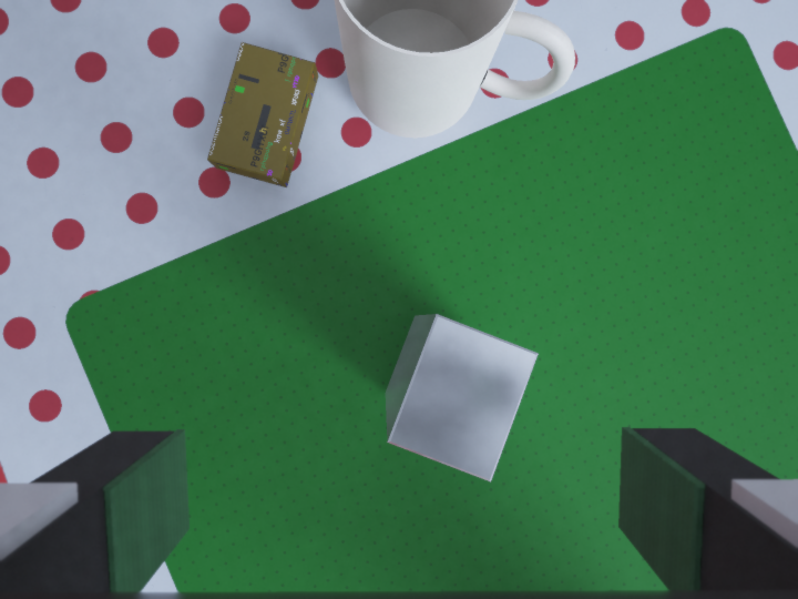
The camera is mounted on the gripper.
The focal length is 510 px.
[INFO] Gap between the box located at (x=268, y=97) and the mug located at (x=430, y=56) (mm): 17 mm
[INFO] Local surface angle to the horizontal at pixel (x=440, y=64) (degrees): 90°
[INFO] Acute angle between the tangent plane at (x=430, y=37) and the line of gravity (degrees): 90°
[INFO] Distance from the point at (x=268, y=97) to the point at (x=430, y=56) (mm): 118 mm
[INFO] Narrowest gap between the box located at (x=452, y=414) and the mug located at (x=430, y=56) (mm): 106 mm
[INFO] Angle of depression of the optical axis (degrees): 87°
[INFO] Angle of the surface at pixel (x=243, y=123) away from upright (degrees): 90°
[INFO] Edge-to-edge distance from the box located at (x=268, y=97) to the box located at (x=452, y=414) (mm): 108 mm
